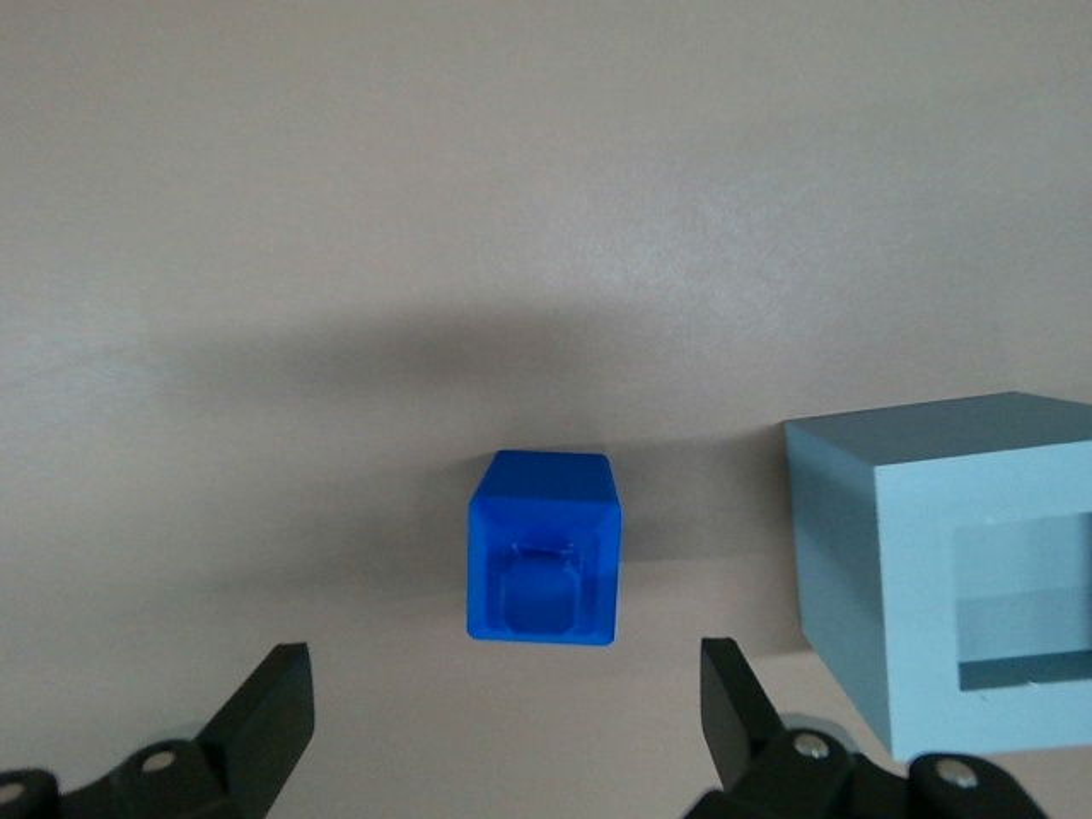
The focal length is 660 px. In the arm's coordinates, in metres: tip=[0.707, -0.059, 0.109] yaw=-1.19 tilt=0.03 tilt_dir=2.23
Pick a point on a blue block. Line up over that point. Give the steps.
Blue block: pixel (543, 553)
Where the gripper would land: (524, 578)
Error right in the image ≈ 0.005 m
Error up in the image ≈ 0.007 m
Image right, in the arm's axes = (cos(yaw), sin(yaw)) = (cos(-1.19), sin(-1.19)) = (0.372, -0.928)
Image up, in the arm's axes = (-sin(yaw), cos(yaw)) = (0.928, 0.372)
Move = error right · image right + error up · image up = 0.005 · (0.372, -0.928) + 0.007 · (0.928, 0.372) = (0.008, -0.002) m
Goal = tip + move = (0.707, -0.059) + (0.008, -0.002) = (0.715, -0.061) m
Length of the move = √(0.008² + (-0.002)²) = 0.008 m
Lined up before moving (within 0.02 m)? 0.008 < 0.02, so yes
